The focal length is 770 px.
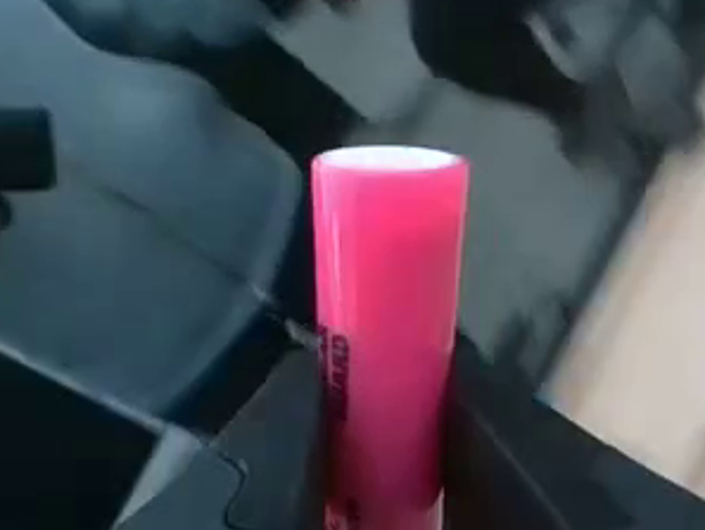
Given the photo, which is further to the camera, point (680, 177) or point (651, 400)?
point (680, 177)

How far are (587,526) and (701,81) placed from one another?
20.17 inches

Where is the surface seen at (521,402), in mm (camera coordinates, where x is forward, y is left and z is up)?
(88, -19, -15)

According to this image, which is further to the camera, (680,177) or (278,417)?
(680,177)

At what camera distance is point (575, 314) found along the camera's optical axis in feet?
1.601

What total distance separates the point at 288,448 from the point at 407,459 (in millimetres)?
20

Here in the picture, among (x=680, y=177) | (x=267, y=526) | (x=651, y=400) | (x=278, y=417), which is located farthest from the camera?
(x=680, y=177)

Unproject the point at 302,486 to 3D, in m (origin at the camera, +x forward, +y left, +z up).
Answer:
(0.068, 0.005, -0.019)

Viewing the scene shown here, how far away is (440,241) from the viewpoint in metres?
0.085

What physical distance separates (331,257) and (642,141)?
481 millimetres

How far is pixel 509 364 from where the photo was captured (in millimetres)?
489

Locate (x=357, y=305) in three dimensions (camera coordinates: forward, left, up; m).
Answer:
(0.086, 0.000, -0.004)

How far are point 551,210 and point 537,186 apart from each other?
0.028 meters

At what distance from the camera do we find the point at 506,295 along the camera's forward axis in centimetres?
52.5

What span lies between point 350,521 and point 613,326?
40.5 centimetres

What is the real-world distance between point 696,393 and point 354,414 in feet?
1.224

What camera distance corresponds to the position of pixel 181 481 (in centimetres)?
6.8

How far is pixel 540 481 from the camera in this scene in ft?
0.227

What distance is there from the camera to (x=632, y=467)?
0.236ft

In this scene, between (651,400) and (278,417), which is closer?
(278,417)

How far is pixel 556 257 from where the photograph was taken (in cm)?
51.8

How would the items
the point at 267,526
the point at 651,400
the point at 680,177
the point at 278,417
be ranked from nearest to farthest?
the point at 267,526 < the point at 278,417 < the point at 651,400 < the point at 680,177

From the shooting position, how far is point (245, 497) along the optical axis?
0.065 m
